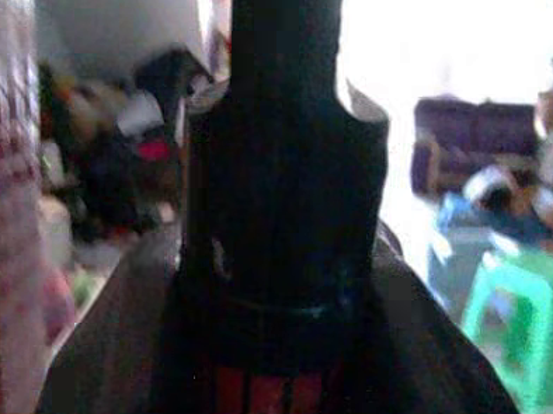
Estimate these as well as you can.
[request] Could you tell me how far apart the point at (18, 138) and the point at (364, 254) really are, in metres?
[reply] About 0.793 metres apart.
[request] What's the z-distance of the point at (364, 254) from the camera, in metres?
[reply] Roughly 0.065 metres from the viewpoint.
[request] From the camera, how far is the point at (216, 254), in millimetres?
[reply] Depth: 63 millimetres.
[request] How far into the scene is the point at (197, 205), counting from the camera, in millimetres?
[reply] The camera is 64 millimetres from the point at (197, 205).
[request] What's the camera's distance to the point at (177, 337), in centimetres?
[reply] 6.6 centimetres.
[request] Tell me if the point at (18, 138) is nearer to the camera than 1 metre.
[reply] yes
